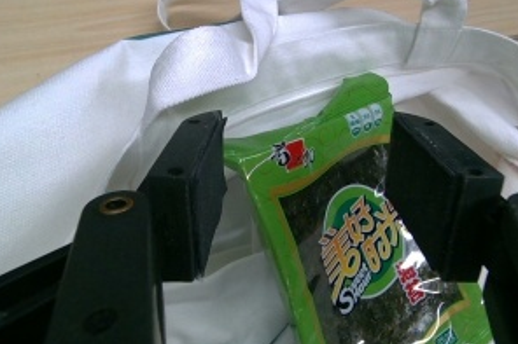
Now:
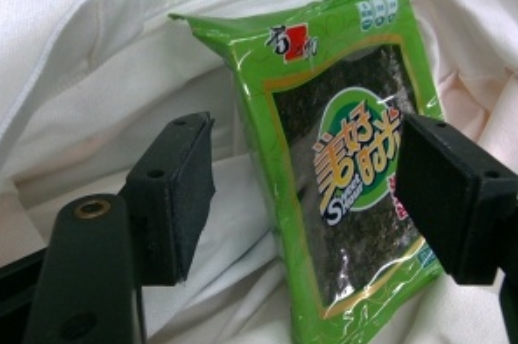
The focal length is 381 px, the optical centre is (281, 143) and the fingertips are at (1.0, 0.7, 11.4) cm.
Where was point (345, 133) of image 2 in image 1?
[348, 226]
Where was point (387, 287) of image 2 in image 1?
out of view
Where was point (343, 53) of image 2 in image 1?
[339, 156]
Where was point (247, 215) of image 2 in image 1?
[266, 310]
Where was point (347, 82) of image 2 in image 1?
[345, 181]
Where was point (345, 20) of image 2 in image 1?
[336, 130]
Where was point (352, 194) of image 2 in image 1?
[361, 283]
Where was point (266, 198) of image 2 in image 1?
[281, 292]
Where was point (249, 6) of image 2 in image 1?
[257, 123]
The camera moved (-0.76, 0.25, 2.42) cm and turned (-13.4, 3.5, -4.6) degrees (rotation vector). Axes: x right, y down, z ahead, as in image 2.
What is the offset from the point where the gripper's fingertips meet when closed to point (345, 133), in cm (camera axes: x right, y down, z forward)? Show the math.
In image 1: (348, 226)
Lens distortion: small
Without the rotation = (348, 226) rotated by (13.4, -3.5, 4.6) degrees = (320, 139)
Shift in x = 320 − 345 = -25 px
Pixels from centre = 320 − 281 = 39 px
Depth = (focal length × move right − pixels from centre × move ahead) / shift = (381 × (-0.76) − 39 × 2.42) / (-25) = (-289.56 − 94.38) / (-25) = -383.94 / (-25) = 15.4 cm
Right of the camera = (x − centre x) × depth / focal length = (345 − 281) × 15.4 / 381 = 2.6 cm
Down from the camera = (y − centre y) × depth / focal length = (133 − 143) × 15.4 / 381 = -0.4 cm
Offset = (right, down, depth) − fingertips = (2.6, -0.4, 15.4) − (1.0, 0.7, 11.4) = (1.6, -1.1, 4.0) cm
Would closing now pinch that exact spot? no
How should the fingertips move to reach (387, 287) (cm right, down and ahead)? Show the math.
In image 1: out of view, so can't triangulate
Estimated depth ≈ 15.9 cm
Right of the camera = (x − centre x) × depth / focal length = (387 − 281) × 15.9 / 381 = 4.4 cm
Down from the camera = (y − centre y) × depth / focal length = (287 − 143) × 15.9 / 381 = 6.0 cm
Offset = (right, down, depth) − fingertips = (4.4, 6.0, 15.9) − (1.0, 0.7, 11.4) = (3.4, 5.3, 4.5) cm
Would closing now pinch that exact spot? no
